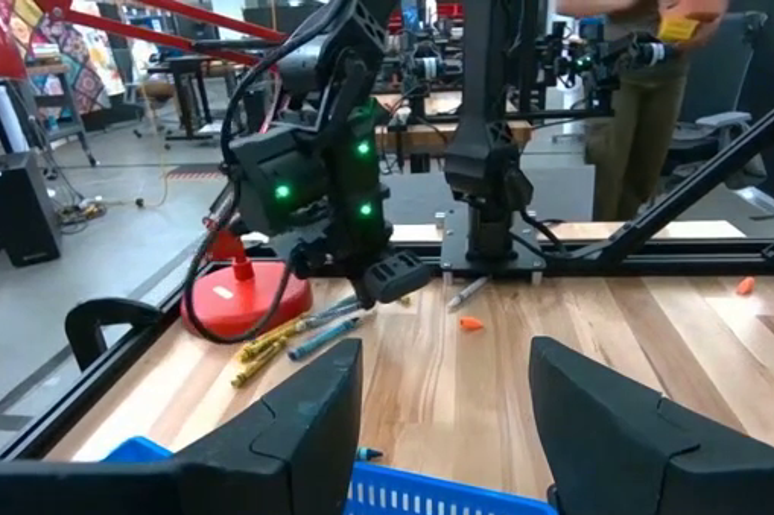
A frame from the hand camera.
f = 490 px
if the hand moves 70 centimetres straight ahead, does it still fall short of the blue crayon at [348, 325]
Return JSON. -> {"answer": false}
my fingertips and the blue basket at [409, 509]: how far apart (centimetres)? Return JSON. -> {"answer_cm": 21.0}
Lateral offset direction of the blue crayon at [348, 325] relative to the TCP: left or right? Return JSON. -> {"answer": "left"}
